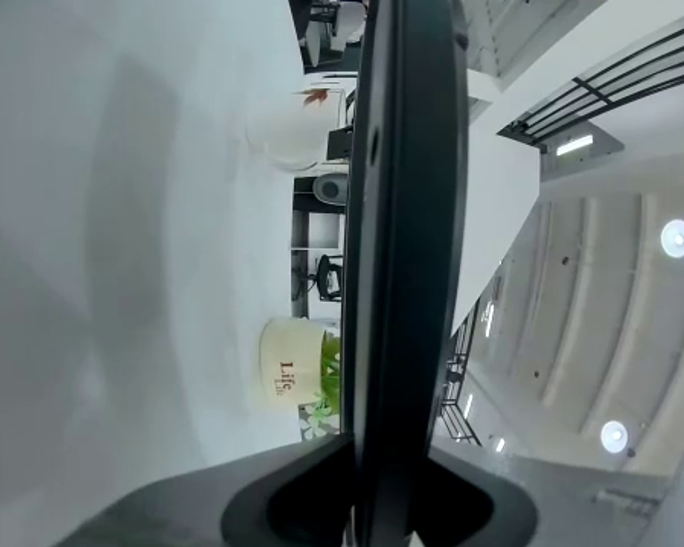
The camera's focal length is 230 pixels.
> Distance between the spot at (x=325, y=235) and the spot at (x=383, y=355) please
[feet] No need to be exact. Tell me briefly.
Close to 10 feet.
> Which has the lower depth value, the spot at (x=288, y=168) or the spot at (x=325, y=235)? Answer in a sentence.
I'd say the spot at (x=288, y=168).
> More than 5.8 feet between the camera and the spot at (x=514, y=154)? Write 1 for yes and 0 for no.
1
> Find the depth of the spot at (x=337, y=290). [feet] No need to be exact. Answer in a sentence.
Its depth is about 10 feet.
